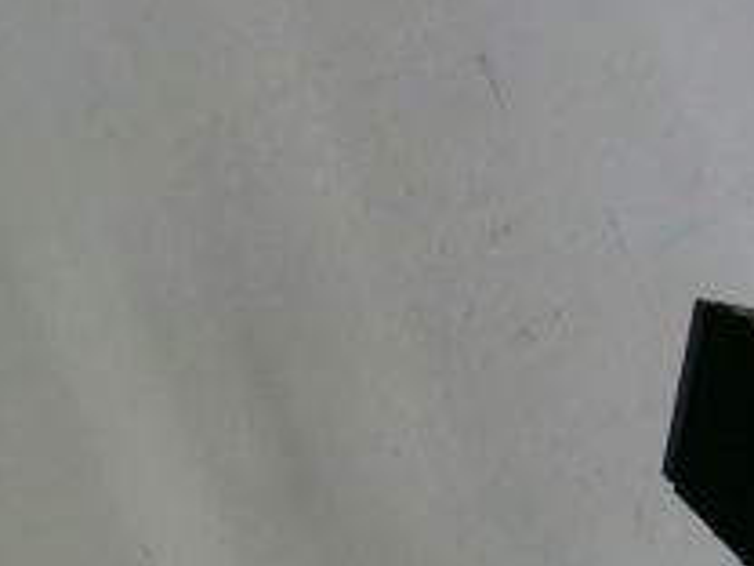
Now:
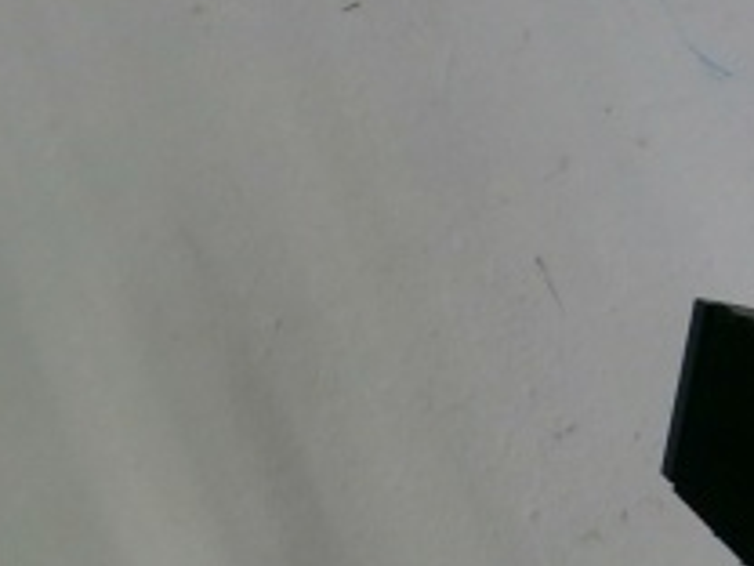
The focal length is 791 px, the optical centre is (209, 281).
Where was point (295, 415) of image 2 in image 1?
[231, 211]
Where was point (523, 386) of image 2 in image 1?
[461, 183]
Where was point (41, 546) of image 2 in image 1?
out of view
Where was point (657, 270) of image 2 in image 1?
[601, 66]
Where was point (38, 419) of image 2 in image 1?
out of view
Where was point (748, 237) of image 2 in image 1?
[695, 33]
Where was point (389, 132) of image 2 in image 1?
out of view
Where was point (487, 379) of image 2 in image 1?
[425, 176]
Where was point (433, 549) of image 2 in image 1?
[366, 344]
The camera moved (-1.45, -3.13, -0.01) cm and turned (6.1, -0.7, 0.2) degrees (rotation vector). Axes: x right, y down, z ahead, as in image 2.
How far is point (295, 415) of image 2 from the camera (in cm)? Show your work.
Match in image 1: (231, 211)
Lens distortion: small
With the camera's turn undone = (231, 211) rotated by (-6.1, 0.7, -0.2) degrees = (240, 295)
Disparity in y = 295 − 415 = -120 px
Pixels from centre = 295 − 281 = 14 px
Depth = (focal length × move down − pixels from centre × move ahead) / disparity = (791 × (-3.13) − 14 × (-0.01)) / (-120) = (-2475.83 − (-0.14)) / (-120) = -2475.69 / (-120) = 20.6 cm
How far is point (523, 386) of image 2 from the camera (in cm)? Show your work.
Match in image 1: (461, 183)
Lens distortion: small
With the camera's turn undone = (461, 183) rotated by (-6.1, 0.7, -0.2) degrees = (470, 267)
Disparity in y = 267 − 386 = -119 px
Pixels from centre = 267 − 281 = -14 px
Depth = (focal length × move down − pixels from centre × move ahead) / disparity = (791 × (-3.13) − (-14) × (-0.01)) / (-119) = (-2475.83 − 0.14) / (-119) = -2475.97 / (-119) = 20.8 cm
